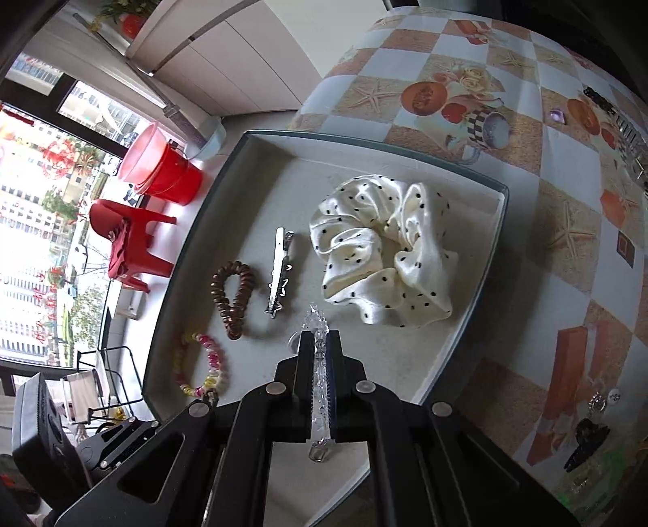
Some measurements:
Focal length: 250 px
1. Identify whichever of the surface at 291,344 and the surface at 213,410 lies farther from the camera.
surface at 291,344
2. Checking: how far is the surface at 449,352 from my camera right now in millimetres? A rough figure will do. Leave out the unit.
102
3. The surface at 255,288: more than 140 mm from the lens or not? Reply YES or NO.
YES
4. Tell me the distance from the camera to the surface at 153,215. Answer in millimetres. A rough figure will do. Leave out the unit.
1193
